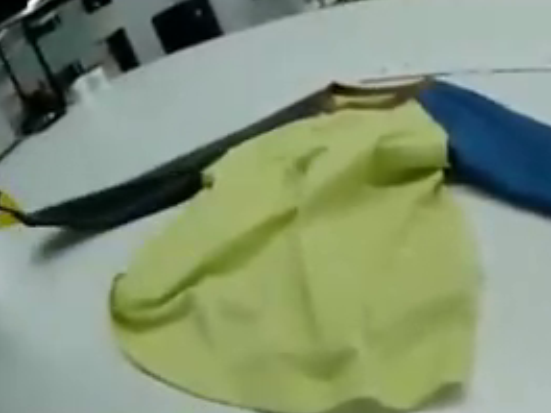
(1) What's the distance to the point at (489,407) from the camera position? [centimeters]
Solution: 17.7
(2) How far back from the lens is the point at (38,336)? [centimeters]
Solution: 40.6
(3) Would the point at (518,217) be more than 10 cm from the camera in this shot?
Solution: yes
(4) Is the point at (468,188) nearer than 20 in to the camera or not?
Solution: yes
